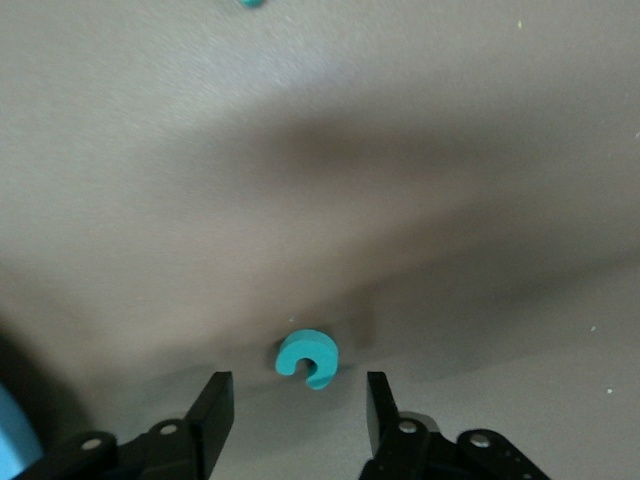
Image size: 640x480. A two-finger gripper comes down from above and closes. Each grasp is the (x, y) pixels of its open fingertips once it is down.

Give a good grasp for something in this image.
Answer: [[250, 350], [363, 356]]

